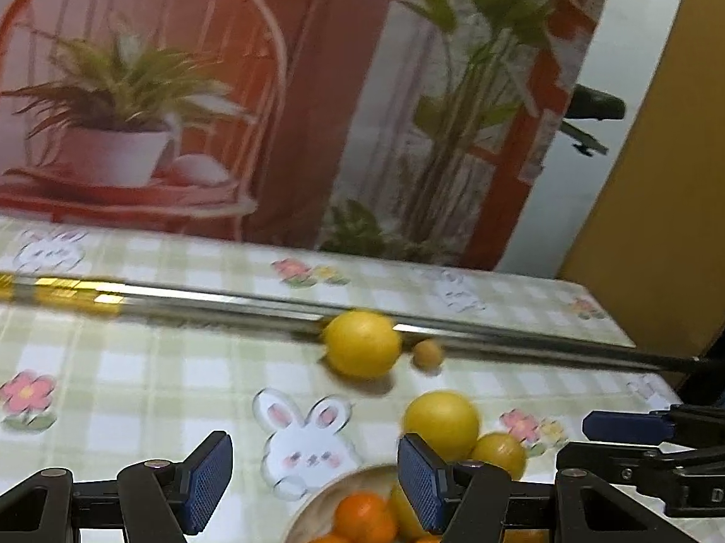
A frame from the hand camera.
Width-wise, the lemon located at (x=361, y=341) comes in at 60 mm.
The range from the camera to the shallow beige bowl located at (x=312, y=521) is 258 mm.
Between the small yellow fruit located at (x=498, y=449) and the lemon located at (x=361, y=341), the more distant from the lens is the lemon.
